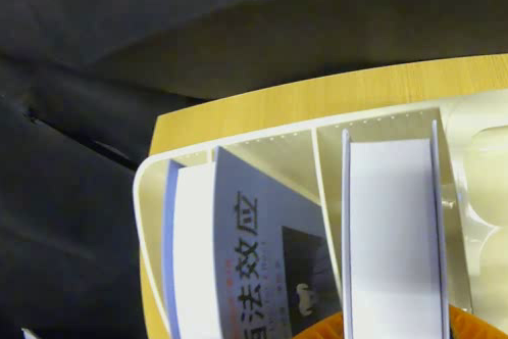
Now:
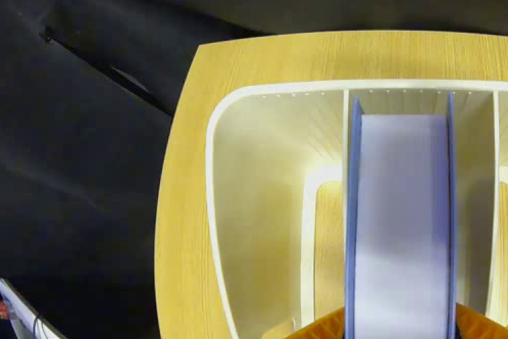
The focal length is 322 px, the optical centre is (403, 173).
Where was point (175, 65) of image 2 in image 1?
[142, 134]
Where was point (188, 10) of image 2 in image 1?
[139, 87]
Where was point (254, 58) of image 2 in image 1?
[202, 121]
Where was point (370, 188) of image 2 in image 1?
moved
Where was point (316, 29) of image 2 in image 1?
[246, 88]
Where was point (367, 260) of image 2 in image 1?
moved
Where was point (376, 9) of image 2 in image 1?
[286, 62]
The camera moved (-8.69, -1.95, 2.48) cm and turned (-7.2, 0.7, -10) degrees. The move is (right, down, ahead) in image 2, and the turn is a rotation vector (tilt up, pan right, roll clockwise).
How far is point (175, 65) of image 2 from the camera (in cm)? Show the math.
Same point in image 1: (142, 134)
Lens distortion: too large to triangulate
Depth ≈ 40.0 cm
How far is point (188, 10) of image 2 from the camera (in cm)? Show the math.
Same point in image 1: (139, 87)
Lens distortion: too large to triangulate
Depth ≈ 27.5 cm
